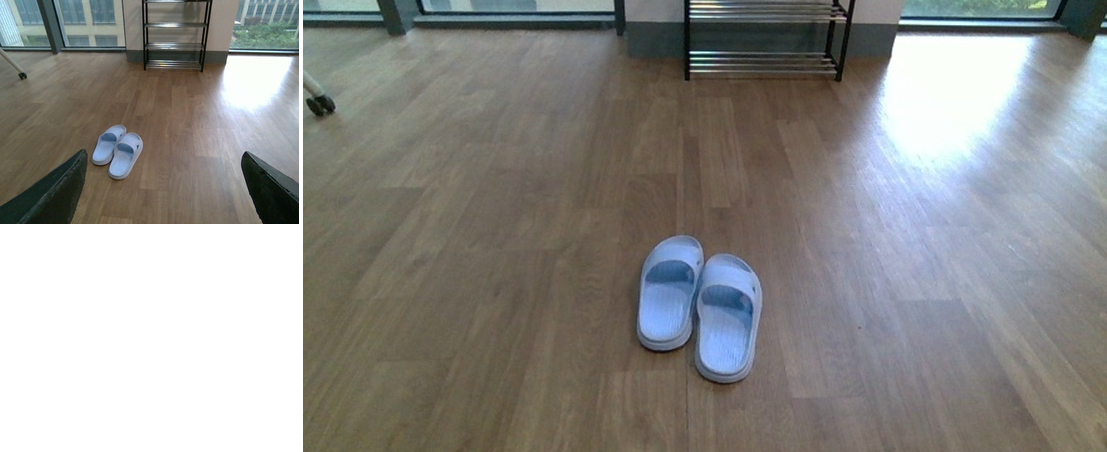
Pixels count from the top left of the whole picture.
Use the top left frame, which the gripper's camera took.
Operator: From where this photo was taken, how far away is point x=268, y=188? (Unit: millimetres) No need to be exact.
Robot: 79
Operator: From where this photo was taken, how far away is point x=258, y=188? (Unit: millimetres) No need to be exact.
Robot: 85
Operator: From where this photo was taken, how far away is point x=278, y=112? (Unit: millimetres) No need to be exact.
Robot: 1078
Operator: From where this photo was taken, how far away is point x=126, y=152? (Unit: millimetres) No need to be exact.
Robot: 757
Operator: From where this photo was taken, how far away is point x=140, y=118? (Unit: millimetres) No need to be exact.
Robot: 1023
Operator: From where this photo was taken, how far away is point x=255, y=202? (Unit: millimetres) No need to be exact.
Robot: 87
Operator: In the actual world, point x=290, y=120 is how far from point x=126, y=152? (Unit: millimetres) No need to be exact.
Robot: 911
